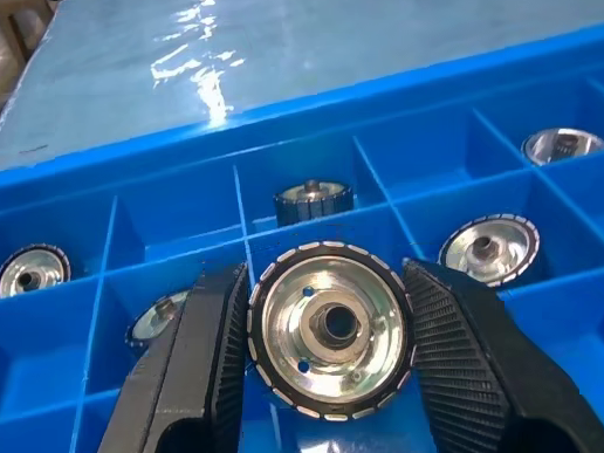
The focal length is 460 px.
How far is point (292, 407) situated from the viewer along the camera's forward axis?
10.4 cm

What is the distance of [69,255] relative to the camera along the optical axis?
194 millimetres

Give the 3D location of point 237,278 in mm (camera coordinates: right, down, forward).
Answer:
(-13, 10, 90)

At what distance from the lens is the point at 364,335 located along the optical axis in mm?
96

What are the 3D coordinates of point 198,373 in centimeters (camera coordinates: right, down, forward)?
(-1.4, 2.1, 6.4)

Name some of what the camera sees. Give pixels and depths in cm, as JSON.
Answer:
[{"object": "roller", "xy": [334, 335], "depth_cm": 9.5}]

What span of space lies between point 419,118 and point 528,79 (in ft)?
0.151

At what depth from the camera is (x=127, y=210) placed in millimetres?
189

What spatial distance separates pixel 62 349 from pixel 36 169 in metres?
0.071

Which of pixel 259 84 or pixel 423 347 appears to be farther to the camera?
pixel 259 84

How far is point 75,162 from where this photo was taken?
0.574 feet

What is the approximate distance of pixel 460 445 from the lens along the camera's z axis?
0.238 feet

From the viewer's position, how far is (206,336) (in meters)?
0.070

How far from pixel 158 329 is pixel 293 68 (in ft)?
0.991

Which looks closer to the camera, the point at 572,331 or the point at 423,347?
the point at 423,347

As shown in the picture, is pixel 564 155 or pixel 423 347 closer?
pixel 423 347

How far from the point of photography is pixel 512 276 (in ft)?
0.510

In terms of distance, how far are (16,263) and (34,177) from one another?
35 millimetres
